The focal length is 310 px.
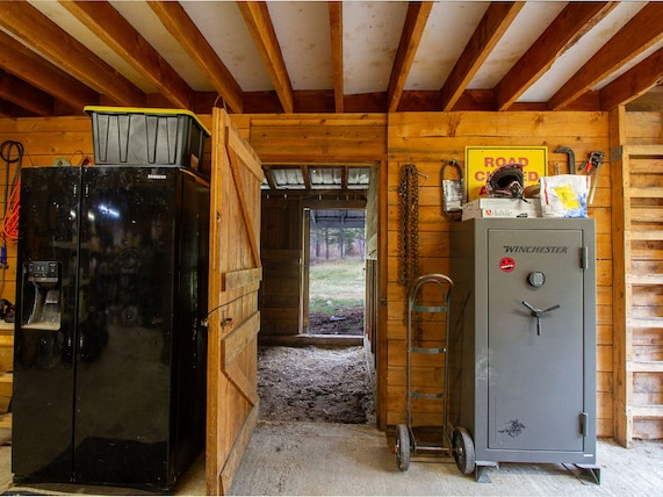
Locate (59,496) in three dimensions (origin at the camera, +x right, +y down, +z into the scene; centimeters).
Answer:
(-157, 143, 178)

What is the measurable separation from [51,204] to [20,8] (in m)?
1.02

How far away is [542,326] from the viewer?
2005mm

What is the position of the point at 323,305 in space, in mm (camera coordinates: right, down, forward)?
(-233, 1553, 8498)

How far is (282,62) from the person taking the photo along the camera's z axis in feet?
7.17

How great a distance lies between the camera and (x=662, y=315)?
250cm

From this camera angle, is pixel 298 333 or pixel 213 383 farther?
pixel 298 333

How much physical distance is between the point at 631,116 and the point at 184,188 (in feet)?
11.2

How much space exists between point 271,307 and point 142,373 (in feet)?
12.6

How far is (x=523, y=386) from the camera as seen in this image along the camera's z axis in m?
2.00

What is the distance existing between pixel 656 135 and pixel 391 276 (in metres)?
2.39

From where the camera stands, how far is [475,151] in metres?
2.57

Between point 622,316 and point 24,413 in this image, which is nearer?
point 24,413

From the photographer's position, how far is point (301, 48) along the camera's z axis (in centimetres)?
206

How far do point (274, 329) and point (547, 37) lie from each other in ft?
16.8

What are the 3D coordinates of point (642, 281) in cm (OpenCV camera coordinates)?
(234, 25, 240)

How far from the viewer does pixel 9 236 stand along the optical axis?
2.55 meters

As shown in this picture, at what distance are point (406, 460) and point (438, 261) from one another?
1.42 meters

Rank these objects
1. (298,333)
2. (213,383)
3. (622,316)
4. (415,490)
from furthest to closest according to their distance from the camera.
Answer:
(298,333) → (622,316) → (415,490) → (213,383)

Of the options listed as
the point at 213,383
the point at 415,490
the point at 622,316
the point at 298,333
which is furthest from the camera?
the point at 298,333

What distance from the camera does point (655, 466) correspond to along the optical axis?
2190mm

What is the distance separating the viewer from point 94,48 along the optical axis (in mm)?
2040

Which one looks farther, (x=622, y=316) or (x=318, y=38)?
(x=622, y=316)
